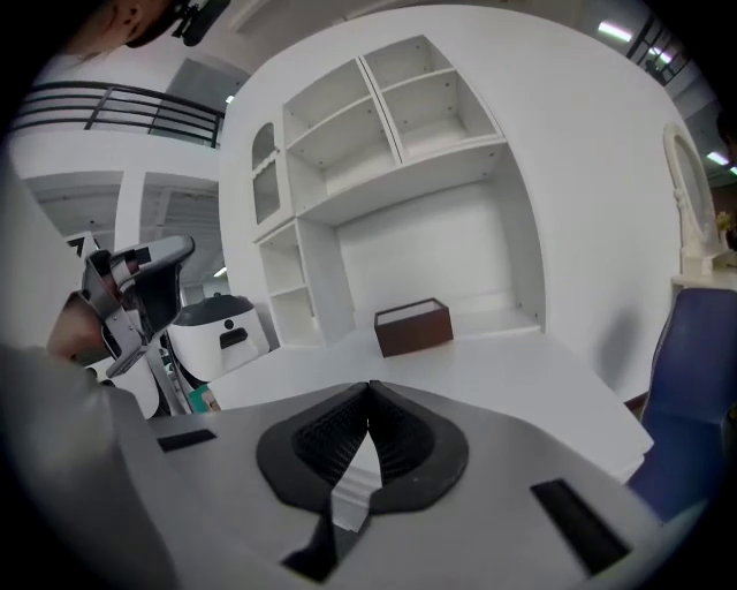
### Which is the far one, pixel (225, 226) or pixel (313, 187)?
pixel (225, 226)

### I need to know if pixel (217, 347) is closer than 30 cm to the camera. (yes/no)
no

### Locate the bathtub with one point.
no bathtub visible

